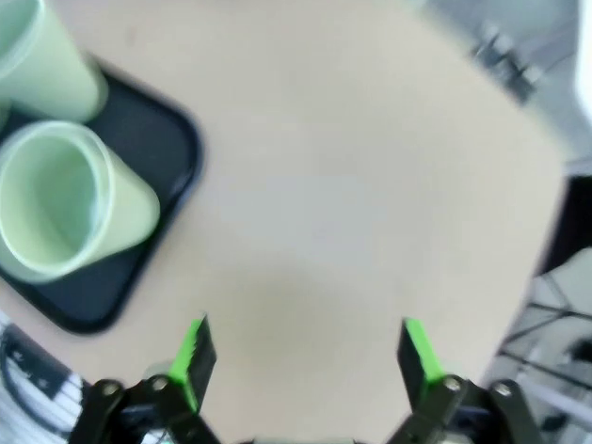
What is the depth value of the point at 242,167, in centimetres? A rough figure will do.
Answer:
Roughly 31 centimetres from the viewpoint.
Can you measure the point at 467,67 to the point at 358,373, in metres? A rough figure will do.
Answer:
I'd say 0.37 metres.
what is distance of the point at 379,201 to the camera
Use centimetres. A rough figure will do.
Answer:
The point at 379,201 sits about 33 centimetres away.
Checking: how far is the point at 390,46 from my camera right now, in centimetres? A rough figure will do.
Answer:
Its depth is about 34 centimetres.
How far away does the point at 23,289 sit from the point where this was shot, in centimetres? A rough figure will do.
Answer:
It's about 26 centimetres away.
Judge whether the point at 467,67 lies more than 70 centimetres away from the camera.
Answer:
no
